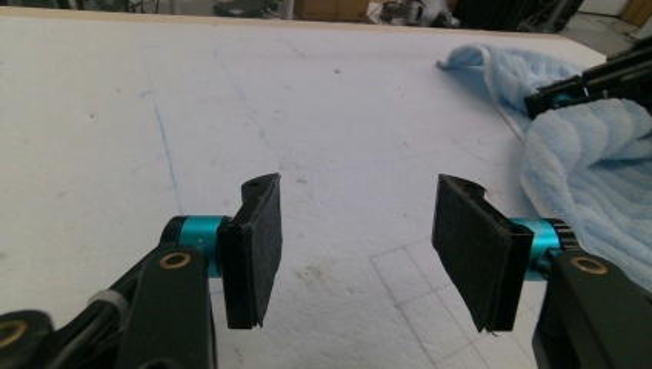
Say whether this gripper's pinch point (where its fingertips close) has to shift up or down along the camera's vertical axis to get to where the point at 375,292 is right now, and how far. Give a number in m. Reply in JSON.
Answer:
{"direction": "down", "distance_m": 0.038}

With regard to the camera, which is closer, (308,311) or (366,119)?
(308,311)

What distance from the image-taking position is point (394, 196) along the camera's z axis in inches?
7.28

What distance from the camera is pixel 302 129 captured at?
0.695 ft

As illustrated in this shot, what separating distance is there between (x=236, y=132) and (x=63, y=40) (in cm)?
15.4

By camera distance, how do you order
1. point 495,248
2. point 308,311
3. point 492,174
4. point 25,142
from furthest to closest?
point 492,174
point 25,142
point 308,311
point 495,248

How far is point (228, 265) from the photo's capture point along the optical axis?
7.1 centimetres

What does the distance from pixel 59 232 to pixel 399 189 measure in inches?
6.24

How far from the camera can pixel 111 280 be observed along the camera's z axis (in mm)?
121

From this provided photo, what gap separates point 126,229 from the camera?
137 mm

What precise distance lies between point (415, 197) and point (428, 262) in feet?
0.14

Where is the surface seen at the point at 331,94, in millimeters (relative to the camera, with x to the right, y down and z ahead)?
(4, -68, 253)

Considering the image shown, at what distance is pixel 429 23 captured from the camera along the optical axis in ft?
7.75

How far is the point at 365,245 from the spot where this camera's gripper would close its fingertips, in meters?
0.05

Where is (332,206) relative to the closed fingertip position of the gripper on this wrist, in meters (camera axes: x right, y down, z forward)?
(-0.006, 0.004, 0.056)

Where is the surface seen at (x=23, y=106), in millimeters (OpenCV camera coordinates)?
(-161, -42, 177)

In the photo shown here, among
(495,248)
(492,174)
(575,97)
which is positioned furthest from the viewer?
(575,97)

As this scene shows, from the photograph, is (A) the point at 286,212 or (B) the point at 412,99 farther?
(B) the point at 412,99

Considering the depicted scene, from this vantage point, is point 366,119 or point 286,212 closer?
point 286,212

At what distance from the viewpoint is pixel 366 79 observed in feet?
0.94

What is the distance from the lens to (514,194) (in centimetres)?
20.9

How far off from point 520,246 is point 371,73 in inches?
10.01

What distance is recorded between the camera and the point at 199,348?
1.86 inches

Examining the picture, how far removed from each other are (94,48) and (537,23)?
3.71m

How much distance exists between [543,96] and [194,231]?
0.30 metres

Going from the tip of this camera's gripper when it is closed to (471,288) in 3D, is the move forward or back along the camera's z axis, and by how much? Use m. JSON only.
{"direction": "back", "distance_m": 0.032}

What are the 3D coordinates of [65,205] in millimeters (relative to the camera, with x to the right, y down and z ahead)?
(-110, 9, 139)
